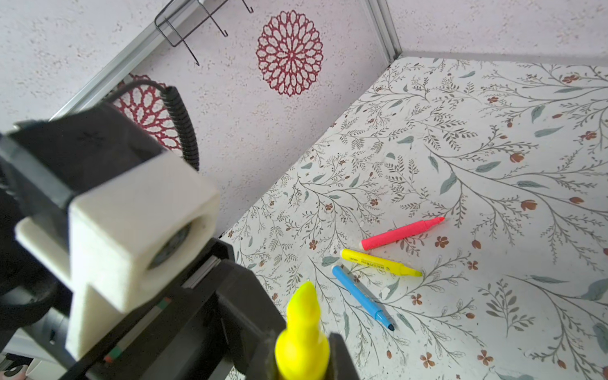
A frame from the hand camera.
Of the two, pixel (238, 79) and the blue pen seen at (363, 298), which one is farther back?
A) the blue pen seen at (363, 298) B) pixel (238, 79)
B
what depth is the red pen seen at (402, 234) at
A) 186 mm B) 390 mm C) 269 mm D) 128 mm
B
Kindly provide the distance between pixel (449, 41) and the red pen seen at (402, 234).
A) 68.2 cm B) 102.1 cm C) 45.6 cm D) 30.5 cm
C
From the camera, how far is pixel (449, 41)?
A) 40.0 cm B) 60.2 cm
B
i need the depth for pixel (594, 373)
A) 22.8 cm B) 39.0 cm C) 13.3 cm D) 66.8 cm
A
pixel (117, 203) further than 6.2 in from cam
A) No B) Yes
A
